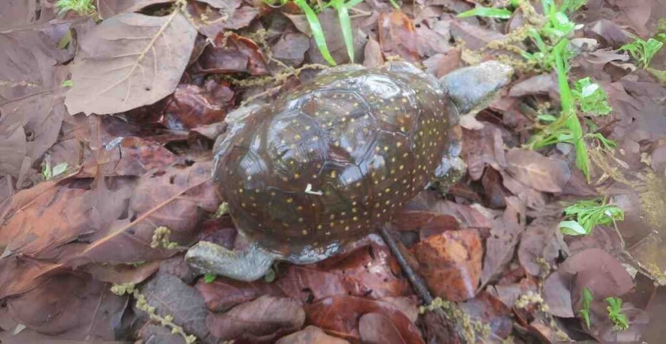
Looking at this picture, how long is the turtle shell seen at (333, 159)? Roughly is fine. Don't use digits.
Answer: Five inches
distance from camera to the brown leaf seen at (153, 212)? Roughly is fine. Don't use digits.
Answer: Ten inches
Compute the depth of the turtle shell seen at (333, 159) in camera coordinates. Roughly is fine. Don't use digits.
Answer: Nine inches
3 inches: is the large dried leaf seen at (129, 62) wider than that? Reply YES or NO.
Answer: NO
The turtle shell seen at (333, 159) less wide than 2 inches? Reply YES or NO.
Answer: NO
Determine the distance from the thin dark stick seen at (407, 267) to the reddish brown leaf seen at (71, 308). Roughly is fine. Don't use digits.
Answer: Seven inches
